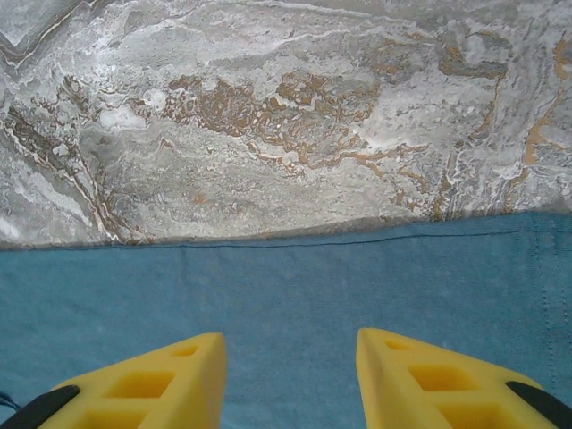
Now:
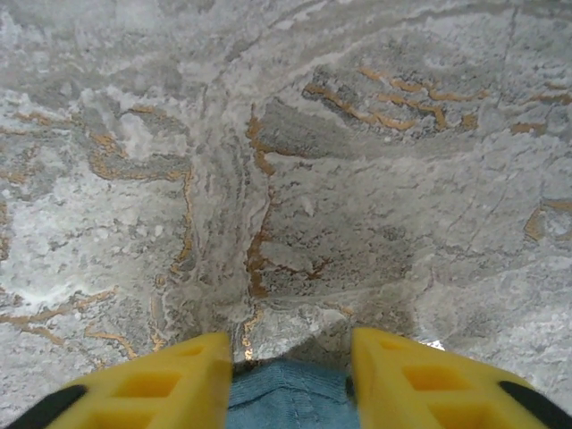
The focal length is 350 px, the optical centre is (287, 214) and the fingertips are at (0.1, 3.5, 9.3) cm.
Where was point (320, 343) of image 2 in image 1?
[567, 205]
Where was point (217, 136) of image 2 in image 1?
[531, 51]
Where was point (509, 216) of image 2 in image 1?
out of view
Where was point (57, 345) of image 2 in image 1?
[378, 176]
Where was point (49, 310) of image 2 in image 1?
[381, 153]
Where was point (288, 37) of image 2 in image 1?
out of view
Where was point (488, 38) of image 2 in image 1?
out of view
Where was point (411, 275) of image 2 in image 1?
out of view
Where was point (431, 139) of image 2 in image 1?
out of view
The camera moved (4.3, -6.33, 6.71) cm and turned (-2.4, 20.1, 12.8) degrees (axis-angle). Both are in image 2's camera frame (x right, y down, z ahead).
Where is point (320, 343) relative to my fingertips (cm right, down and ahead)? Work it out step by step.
In image 1: (567, 205)
Lens distortion: small
With the camera's turn undone = (567, 205) rotated by (2.4, -20.1, -12.8) degrees = (398, 154)
Disparity in y = 154 − 343 = -189 px
Pixels from centre = 154 − 214 = -60 px
Depth = (focal length × move down − pixels from centre × move ahead) / disparity = (350 × (-6.33) − (-60) × 6.71) / (-189) = (-2215.5 − (-402.6)) / (-189) = -1812.9 / (-189) = 9.6 cm
Right of the camera = (x − centre x) × depth / focal length = (320 − 287) × 9.6 / 350 = 0.9 cm
Down from the camera = (y − centre y) × depth / focal length = (343 − 214) × 9.6 / 350 = 3.5 cm
From the fingertips = (right, down, depth) − fingertips = (0.9, 3.5, 9.6) − (0.1, 3.5, 9.3) = (0.8, 0.0, 0.3) cm
Between the fingers? yes
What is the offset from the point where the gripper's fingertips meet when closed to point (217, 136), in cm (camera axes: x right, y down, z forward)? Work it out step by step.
In image 1: (531, 51)
Lens distortion: small
With the camera's turn undone = (531, 51) rotated by (2.4, -20.1, -12.8) degrees = (347, 25)
Disparity in x = 347 − 217 = 130 px
Pixels from centre = 347 − 287 = 60 px
Depth = (focal length × move right − pixels from centre × move ahead) / disparity = (350 × 4.3 − 60 × 6.71) / 130 = (1505 − 402.6) / 130 = 1102.4 / 130 = 8.5 cm
Right of the camera = (x − centre x) × depth / focal length = (217 − 287) × 8.5 / 350 = -1.7 cm
Down from the camera = (y − centre y) × depth / focal length = (136 − 214) × 8.5 / 350 = -1.9 cm
From the fingertips = (right, down, depth) − fingertips = (-1.7, -1.9, 8.5) − (0.1, 3.5, 9.3) = (-1.8, -5.4, -0.8) cm
Between the fingers? no
